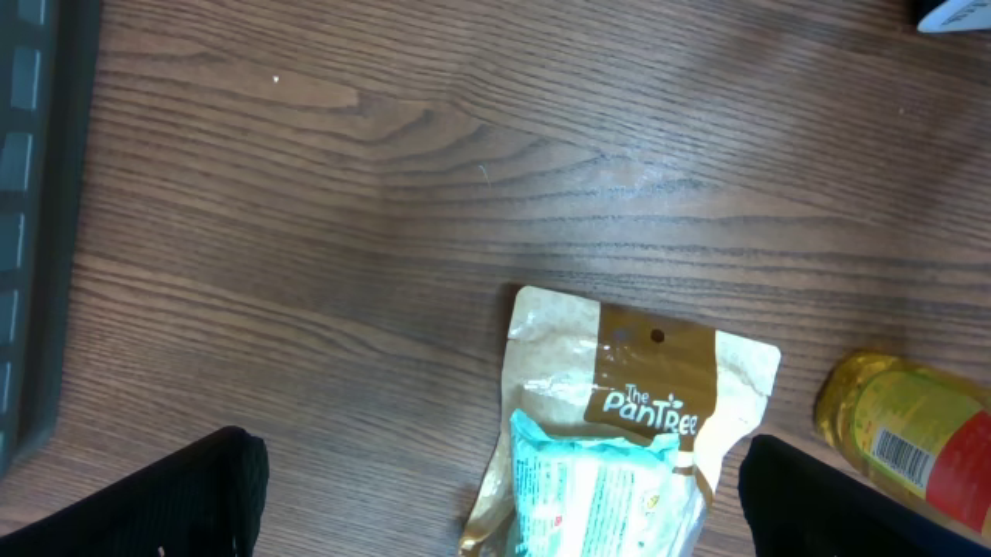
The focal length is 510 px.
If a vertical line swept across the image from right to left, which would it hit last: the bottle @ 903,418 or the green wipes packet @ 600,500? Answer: The green wipes packet
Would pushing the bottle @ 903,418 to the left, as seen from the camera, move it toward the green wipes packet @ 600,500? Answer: Yes
